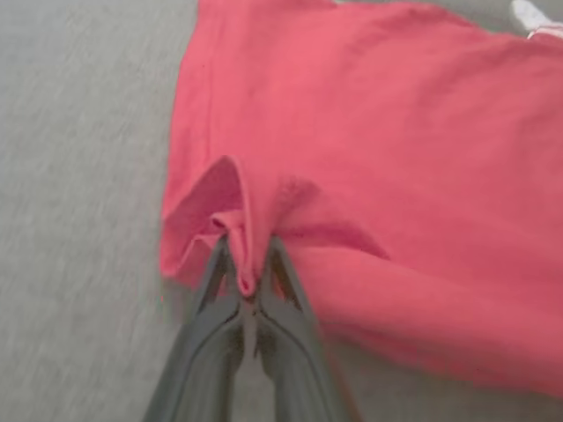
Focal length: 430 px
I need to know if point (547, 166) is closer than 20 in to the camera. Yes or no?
yes
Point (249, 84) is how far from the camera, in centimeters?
Somewhere near 21.2 cm.
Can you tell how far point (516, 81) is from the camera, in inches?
Close to 10.8 in.
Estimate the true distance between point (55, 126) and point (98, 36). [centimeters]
Approximately 8.0 cm.
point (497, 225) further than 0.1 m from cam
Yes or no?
yes
